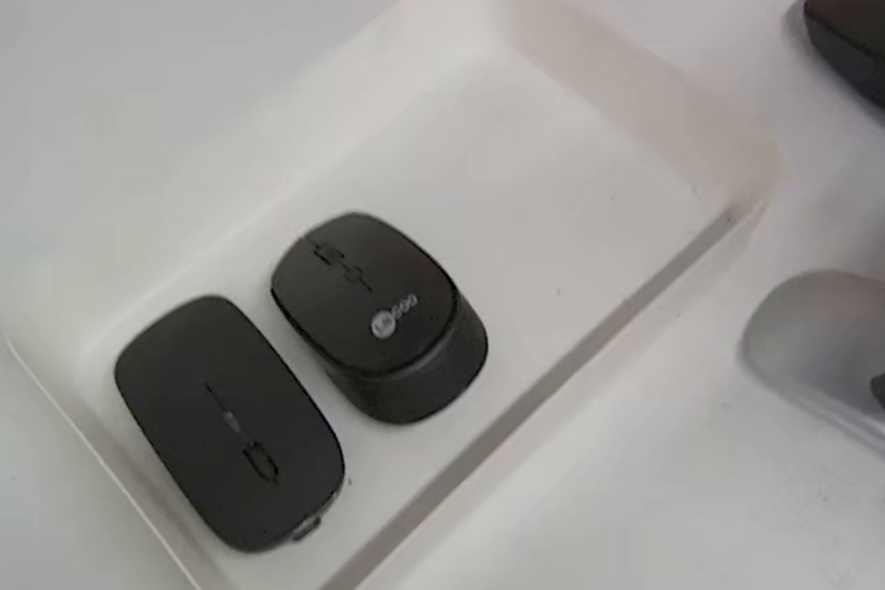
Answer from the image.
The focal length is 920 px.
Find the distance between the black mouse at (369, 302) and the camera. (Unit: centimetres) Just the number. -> 35.4
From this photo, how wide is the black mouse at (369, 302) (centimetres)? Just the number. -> 5.7
